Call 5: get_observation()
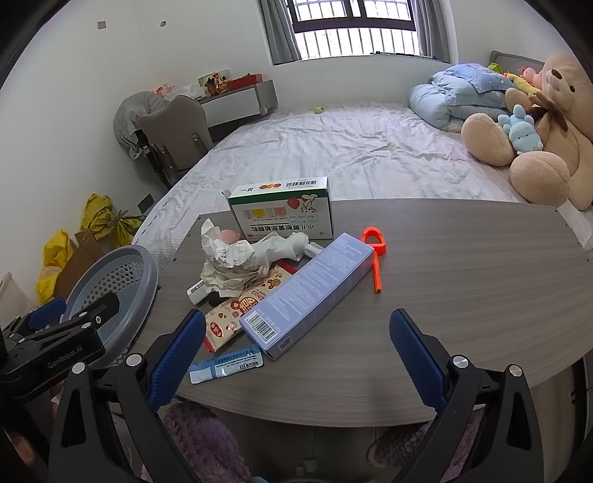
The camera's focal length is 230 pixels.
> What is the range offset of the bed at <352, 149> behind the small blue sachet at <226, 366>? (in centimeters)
~53.6 centimetres
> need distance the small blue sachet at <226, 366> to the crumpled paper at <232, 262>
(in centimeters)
~10.8 centimetres
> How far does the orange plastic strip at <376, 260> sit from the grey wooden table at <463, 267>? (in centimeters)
~11.7 centimetres
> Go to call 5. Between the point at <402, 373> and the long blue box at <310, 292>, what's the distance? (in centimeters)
~11.8 centimetres
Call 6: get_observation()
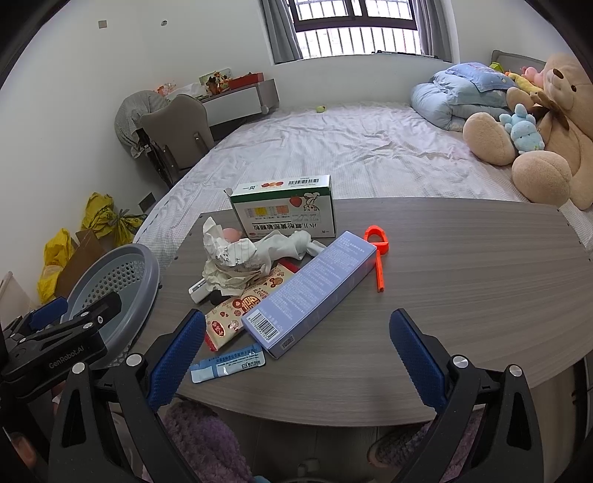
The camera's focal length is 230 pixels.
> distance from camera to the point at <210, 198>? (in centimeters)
~65.0 centimetres
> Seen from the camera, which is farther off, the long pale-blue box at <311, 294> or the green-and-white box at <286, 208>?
the green-and-white box
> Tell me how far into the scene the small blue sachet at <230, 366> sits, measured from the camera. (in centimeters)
~19.9 centimetres
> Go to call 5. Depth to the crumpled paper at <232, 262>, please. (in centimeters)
~23.3 centimetres
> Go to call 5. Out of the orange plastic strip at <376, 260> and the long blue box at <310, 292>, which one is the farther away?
the orange plastic strip
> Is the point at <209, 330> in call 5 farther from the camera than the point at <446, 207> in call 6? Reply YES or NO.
NO
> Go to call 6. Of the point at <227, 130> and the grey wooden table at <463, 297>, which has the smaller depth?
the grey wooden table at <463, 297>
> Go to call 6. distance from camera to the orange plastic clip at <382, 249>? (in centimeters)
~26.3 centimetres
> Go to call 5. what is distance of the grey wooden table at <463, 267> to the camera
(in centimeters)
~22.6 centimetres
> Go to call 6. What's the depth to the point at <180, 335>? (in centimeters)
~8.4 centimetres
